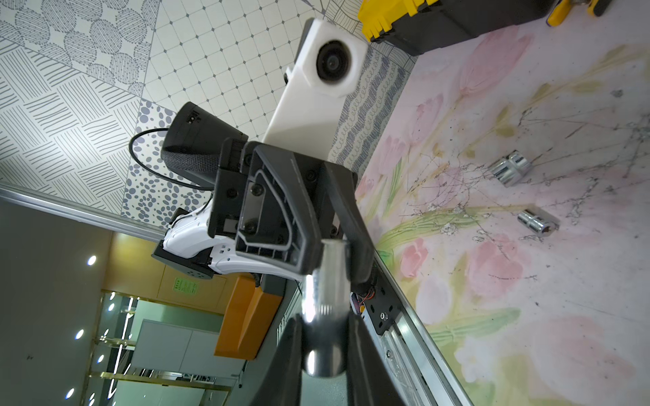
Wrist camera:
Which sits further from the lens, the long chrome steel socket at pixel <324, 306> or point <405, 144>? point <405, 144>
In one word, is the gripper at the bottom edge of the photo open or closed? Closed
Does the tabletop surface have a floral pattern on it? Yes, the surface is decorated with pink flowers and green leaves.
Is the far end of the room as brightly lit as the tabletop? No, the far end of the room looks dimmer, with small ceiling lights glowing there.
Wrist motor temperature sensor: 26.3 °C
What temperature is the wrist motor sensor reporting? The wrist motor sensor is reporting 26.3 °C.
